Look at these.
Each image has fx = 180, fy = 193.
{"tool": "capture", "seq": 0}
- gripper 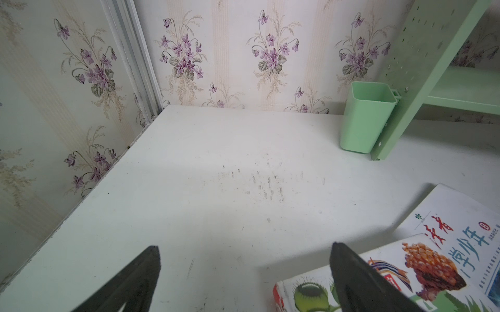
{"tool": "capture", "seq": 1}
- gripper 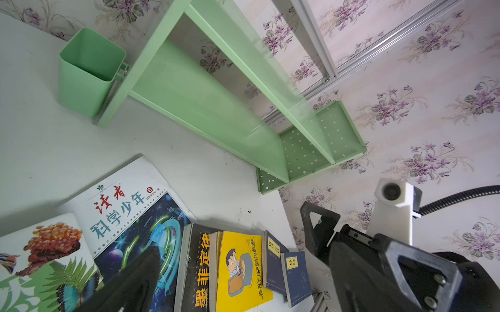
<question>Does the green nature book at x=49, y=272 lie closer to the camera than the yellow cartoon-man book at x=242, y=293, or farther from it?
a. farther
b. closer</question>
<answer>b. closer</answer>
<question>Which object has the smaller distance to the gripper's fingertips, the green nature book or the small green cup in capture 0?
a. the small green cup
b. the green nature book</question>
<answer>b. the green nature book</answer>
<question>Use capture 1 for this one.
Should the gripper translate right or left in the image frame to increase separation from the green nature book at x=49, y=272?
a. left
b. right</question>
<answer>b. right</answer>
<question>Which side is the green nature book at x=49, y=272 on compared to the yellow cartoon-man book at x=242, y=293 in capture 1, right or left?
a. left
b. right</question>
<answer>a. left</answer>
